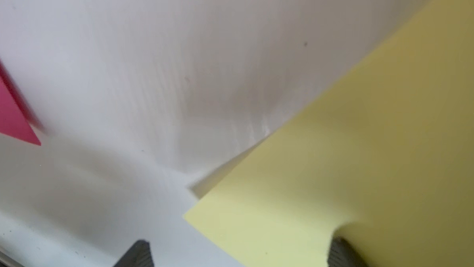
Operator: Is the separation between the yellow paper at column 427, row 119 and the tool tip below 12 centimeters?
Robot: Yes.
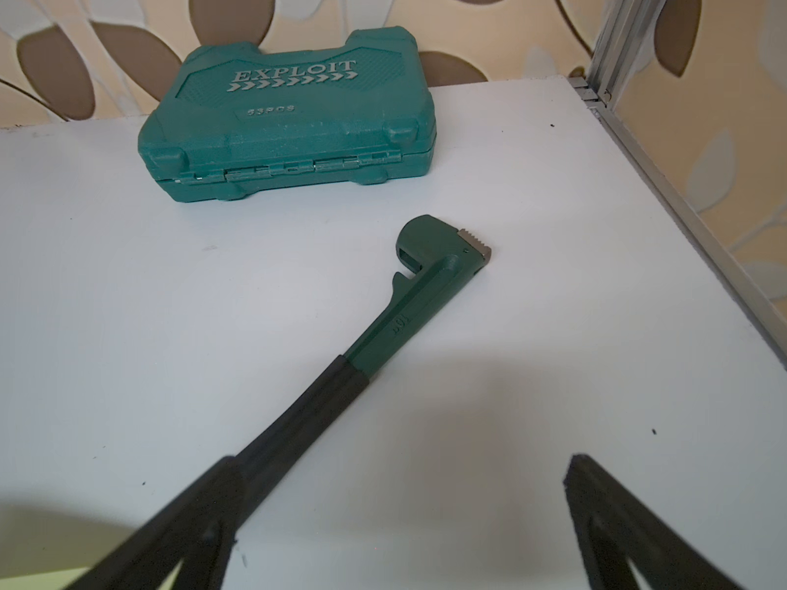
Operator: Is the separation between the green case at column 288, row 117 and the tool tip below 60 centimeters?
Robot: Yes.
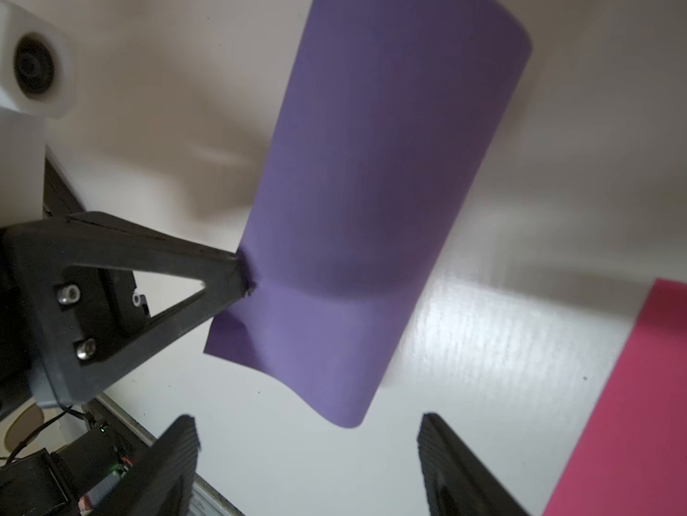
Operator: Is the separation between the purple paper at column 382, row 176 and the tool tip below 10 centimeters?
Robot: Yes.
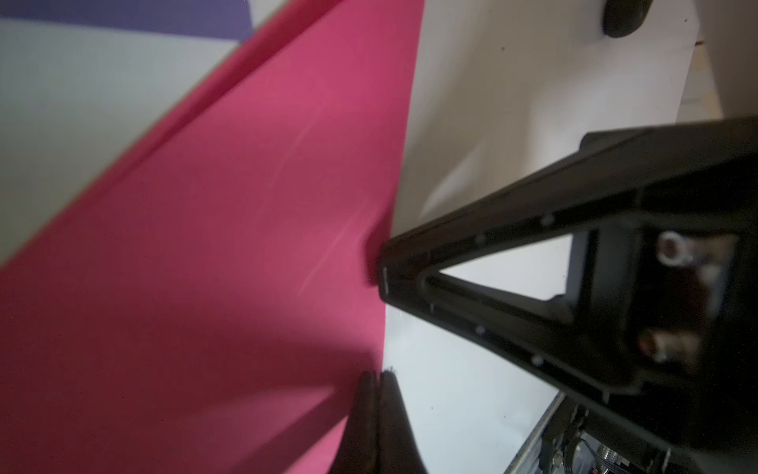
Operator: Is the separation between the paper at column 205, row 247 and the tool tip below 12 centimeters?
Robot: Yes.
